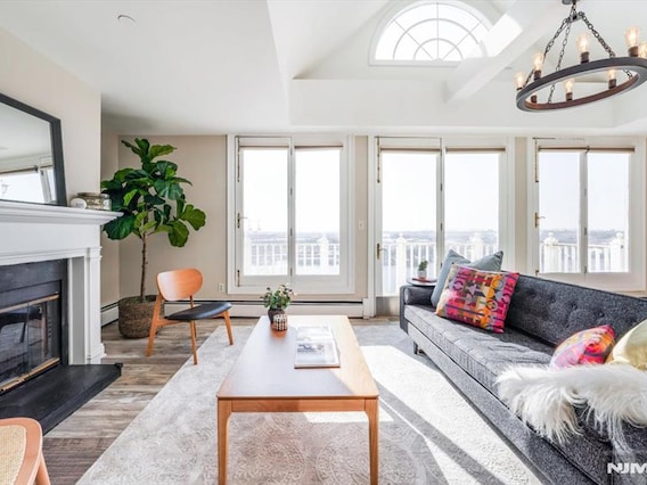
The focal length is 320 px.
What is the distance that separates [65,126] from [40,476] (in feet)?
8.07

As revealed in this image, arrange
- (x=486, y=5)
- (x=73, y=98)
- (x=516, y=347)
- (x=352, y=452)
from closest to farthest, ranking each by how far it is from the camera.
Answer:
(x=352, y=452) → (x=516, y=347) → (x=73, y=98) → (x=486, y=5)

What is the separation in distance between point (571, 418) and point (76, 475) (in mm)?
2073

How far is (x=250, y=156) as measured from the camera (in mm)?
4103

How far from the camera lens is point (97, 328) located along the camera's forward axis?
2.62 metres

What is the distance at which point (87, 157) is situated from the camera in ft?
8.64

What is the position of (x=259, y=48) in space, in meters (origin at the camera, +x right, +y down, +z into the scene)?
(-0.46, -1.37, 2.22)

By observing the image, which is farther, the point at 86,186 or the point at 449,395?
the point at 86,186

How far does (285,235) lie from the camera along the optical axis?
4124 mm

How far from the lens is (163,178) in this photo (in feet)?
10.8

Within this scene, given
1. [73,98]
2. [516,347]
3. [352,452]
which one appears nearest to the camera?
[352,452]

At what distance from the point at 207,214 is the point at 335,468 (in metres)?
3.33

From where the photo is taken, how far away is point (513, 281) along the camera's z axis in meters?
2.41

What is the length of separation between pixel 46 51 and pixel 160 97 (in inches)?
34.3

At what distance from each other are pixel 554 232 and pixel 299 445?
4.30 meters

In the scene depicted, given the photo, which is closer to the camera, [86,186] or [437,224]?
[86,186]

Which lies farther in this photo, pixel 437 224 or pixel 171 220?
pixel 437 224

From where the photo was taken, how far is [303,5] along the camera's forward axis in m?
2.55

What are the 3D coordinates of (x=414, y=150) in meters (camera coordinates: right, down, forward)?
(1.17, -1.19, 4.15)

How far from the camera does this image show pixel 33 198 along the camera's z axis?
2.04m

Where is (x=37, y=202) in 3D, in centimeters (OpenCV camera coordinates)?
(-193, -27, 206)

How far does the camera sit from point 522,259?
423 cm

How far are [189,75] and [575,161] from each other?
4.77 meters
